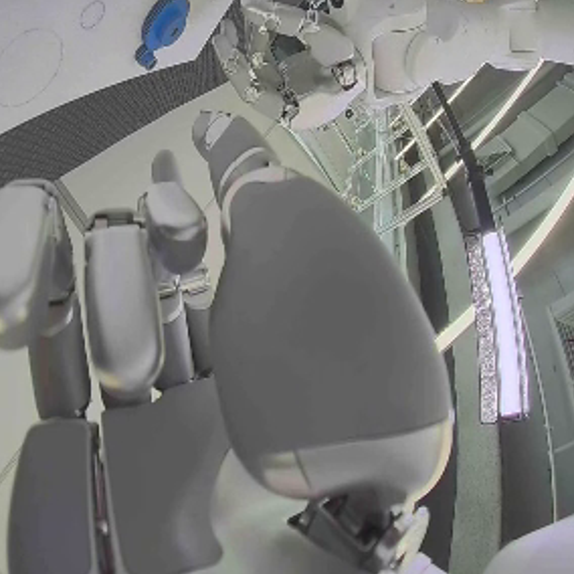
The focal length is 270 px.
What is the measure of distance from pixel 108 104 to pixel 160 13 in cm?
13.1

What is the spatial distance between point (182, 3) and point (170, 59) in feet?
0.40

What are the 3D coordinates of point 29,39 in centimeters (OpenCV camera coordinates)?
(-17.4, -12.7, 9.4)

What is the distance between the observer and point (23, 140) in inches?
6.40

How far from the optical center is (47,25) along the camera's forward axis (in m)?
0.10

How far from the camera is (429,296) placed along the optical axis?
2255mm

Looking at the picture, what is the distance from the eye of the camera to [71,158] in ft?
0.90

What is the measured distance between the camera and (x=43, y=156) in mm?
212

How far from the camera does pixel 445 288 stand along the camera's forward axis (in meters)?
2.20

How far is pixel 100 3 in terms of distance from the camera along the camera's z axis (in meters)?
0.12

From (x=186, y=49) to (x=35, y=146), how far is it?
0.24m

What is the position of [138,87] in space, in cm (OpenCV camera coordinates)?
(-20.3, -21.6, 29.2)

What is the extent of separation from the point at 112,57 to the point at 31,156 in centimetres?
12.8

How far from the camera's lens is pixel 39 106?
0.495 ft

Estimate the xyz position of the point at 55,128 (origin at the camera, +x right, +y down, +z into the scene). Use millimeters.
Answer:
(-246, -126, 198)

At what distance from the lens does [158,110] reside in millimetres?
416
